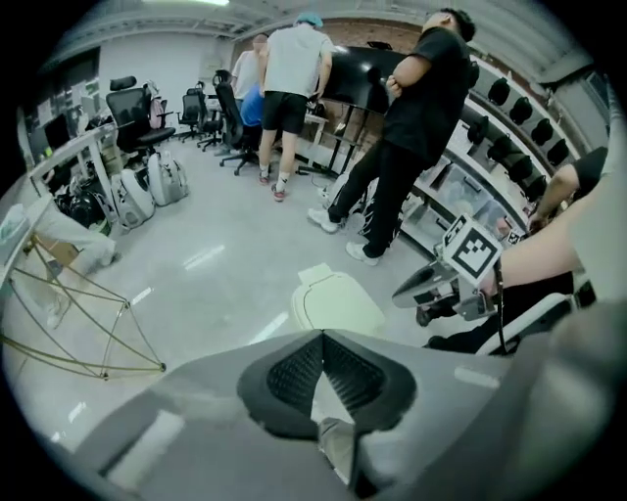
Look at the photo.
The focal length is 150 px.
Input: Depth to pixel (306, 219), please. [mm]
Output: It's roughly 1223 mm from the lens.
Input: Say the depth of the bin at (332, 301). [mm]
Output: Somewhere near 362 mm.
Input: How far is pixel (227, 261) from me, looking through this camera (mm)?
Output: Estimated at 776 mm.
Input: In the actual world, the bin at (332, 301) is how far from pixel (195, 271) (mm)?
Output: roughly 764 mm
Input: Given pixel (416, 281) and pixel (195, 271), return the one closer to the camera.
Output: Pixel (416, 281) is nearer the lens.
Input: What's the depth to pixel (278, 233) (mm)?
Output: About 1029 mm from the camera.
